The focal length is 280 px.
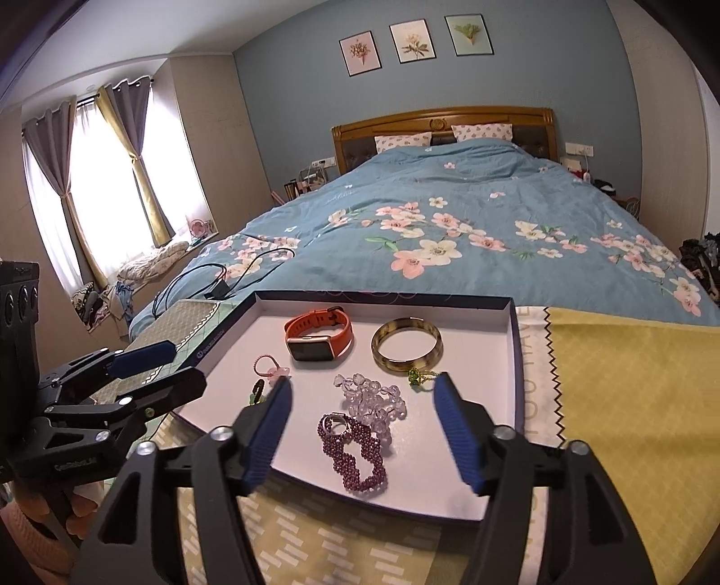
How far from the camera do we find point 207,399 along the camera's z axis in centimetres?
23.7

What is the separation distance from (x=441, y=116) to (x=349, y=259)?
185.0 cm

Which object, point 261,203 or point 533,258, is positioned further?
point 261,203

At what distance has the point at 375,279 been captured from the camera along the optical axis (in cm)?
48.7

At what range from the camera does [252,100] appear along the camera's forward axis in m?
2.084

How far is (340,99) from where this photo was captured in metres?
1.860

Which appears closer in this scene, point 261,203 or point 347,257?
point 347,257

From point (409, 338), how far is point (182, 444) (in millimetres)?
239

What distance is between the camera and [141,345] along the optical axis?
0.357 metres

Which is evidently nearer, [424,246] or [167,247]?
[424,246]

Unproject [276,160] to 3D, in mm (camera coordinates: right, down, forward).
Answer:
(-888, -1568, 2474)

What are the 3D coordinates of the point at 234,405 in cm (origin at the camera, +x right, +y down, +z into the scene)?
(-11.8, 8.7, 22.7)

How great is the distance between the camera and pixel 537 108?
1277mm

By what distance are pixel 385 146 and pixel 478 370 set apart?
6.786 ft

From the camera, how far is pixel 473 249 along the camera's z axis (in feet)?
1.694

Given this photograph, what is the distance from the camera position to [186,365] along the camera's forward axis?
9.62 inches

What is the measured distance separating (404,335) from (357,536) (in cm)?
17.8
